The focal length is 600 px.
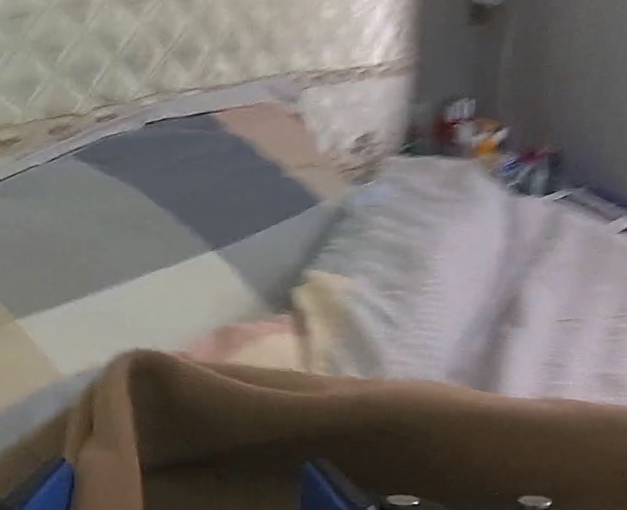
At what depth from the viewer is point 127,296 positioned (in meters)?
0.384

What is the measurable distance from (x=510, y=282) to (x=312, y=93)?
0.413m

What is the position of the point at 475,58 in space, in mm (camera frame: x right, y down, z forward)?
(381, -454, 1301)

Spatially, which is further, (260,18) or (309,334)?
(260,18)

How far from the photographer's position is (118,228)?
1.472ft

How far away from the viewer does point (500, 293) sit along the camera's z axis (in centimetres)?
60.1

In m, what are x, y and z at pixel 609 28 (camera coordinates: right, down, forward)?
(0.668, -0.510, 1.145)

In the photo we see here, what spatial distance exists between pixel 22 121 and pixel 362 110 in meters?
0.592

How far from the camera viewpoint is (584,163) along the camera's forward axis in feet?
4.235

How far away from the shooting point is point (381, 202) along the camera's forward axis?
1.900ft

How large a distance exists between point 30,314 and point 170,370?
203 millimetres

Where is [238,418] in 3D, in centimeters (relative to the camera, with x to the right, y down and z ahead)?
(-2.3, 5.2, 18.5)

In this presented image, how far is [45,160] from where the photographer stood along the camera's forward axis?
49.5 cm

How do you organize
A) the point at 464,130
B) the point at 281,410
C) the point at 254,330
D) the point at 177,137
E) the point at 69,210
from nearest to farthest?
the point at 281,410, the point at 254,330, the point at 69,210, the point at 177,137, the point at 464,130

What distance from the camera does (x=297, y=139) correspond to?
2.288 ft

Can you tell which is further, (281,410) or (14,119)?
(14,119)

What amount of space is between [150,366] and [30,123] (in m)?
0.425

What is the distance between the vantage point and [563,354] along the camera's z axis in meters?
0.532

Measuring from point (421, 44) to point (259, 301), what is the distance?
2.790 feet

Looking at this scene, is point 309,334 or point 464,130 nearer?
point 309,334

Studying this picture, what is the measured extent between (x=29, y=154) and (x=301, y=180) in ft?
0.895

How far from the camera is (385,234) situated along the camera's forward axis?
0.509 m

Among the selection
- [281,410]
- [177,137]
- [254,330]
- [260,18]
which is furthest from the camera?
[260,18]
